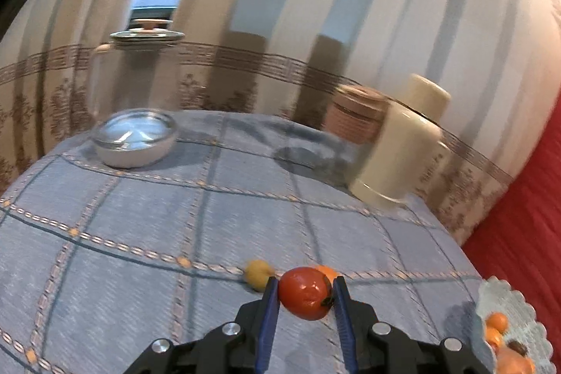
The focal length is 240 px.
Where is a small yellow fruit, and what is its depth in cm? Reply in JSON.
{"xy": [257, 273], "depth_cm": 19.7}
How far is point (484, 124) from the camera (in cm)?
58.4
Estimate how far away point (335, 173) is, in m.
0.442
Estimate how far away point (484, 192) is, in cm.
78.7
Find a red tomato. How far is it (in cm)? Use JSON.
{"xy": [305, 293], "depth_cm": 11.3}
